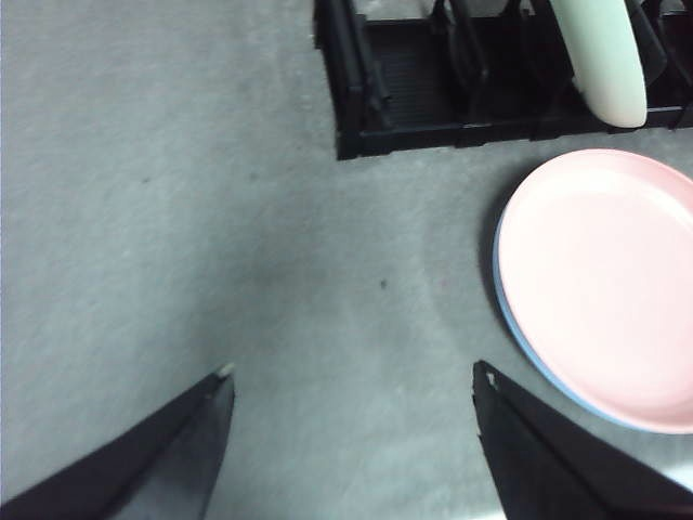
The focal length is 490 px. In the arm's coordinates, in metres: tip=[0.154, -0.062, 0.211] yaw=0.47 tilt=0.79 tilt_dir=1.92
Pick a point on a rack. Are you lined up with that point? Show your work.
Rack: at (433, 88)
Going straight down, the gripper lands at: (319, 439)
Gap right in the picture ≈ 0.084 m
Gap up in the picture ≈ 0.265 m
Picture right, in the arm's axes = (cos(yaw), sin(yaw)) = (cos(0.47), sin(0.47)) = (0.892, 0.453)
Picture up, in the arm's axes = (-sin(yaw), cos(yaw)) = (-0.453, 0.892)
Move = gap right * picture right + gap up * picture up = 0.084 * (0.892, 0.453) + 0.265 * (-0.453, 0.892) = (-0.045, 0.274) m
Target = tip + move = (0.154, -0.062) + (-0.045, 0.274) = (0.109, 0.212) m
Length of the move = sqrt((-0.045)^2 + 0.274^2) = 0.278 m
Lined up (within 0.02 m)? 0.278 >= 0.02, so no
